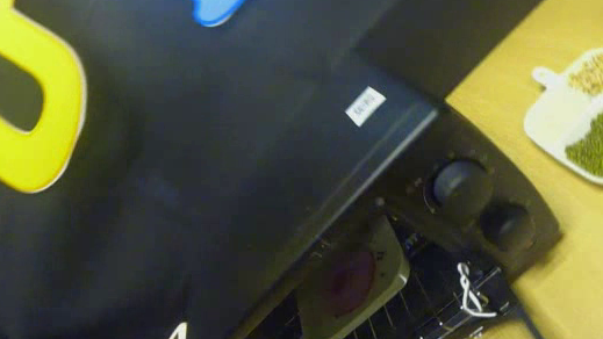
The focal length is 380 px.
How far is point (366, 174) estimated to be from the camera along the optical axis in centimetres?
21.0

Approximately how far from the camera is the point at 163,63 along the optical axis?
445 mm

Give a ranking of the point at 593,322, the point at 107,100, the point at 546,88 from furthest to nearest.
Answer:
the point at 107,100, the point at 546,88, the point at 593,322

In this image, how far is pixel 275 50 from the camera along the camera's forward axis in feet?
1.505

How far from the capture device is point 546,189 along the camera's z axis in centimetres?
29.9

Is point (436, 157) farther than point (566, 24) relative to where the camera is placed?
No

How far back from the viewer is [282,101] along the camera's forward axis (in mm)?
494

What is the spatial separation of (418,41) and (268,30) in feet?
0.658

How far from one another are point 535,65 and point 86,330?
864 mm

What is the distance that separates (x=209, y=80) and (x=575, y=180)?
443 mm

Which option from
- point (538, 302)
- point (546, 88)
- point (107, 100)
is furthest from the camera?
point (107, 100)

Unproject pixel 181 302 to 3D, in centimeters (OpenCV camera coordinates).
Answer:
(-21.9, 25.3, 58.8)

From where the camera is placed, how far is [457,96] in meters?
0.516

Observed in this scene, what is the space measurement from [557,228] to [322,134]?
21.8 centimetres

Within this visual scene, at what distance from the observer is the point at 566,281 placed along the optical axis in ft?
0.762

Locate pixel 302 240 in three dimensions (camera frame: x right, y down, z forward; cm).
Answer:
(0.0, 5.1, 23.2)

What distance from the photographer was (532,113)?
34.6 cm

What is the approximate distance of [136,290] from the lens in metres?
0.564

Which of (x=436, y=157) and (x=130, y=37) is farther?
(x=130, y=37)

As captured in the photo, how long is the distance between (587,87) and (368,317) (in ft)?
1.157

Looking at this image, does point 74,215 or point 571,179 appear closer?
point 571,179

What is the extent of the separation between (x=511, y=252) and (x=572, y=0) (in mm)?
468

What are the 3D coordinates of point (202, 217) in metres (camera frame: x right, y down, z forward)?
(-0.161, 0.084, 0.581)
